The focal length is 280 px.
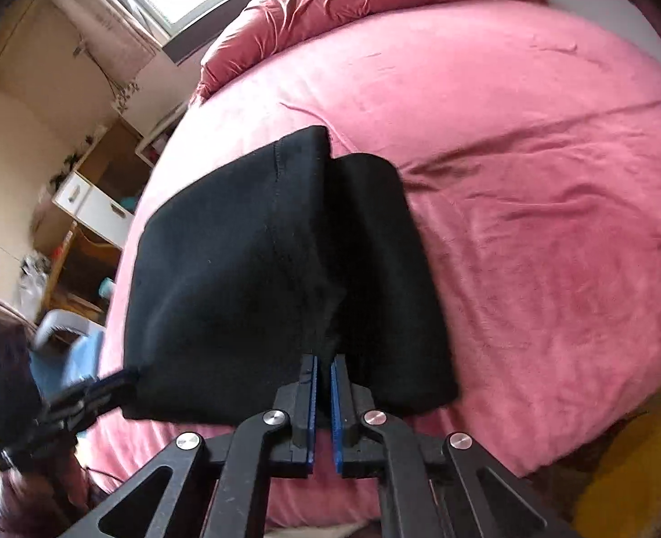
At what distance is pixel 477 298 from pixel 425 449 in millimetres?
124

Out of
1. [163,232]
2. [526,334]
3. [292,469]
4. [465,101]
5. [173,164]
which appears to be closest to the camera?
[292,469]

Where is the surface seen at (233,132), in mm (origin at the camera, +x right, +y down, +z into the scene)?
(-186, -270, 478)

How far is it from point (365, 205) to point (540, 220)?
13.5 centimetres

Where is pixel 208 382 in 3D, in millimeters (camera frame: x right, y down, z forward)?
(-78, 72, 156)

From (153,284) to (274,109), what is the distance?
1.290 ft

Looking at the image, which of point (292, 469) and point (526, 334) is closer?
point (292, 469)

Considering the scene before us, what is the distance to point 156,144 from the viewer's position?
145.3cm

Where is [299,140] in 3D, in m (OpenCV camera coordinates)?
(-0.020, -0.087, 0.175)

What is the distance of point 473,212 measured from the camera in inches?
7.50

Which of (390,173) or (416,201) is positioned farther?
(416,201)

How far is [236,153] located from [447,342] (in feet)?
1.365

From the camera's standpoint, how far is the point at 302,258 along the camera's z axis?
0.149 metres

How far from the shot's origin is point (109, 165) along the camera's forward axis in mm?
1577

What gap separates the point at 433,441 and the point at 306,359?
0.210 ft

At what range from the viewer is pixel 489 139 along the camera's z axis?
21.5 centimetres

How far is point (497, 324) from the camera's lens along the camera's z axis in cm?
14.8

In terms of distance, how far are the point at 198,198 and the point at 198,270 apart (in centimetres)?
6.6

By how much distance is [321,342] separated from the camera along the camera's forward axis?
0.135 m

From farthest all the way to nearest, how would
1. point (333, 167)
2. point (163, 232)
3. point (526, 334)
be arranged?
point (163, 232)
point (333, 167)
point (526, 334)

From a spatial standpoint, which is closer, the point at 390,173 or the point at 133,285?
the point at 390,173

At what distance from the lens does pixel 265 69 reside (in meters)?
0.698

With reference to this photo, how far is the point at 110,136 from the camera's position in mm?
1439
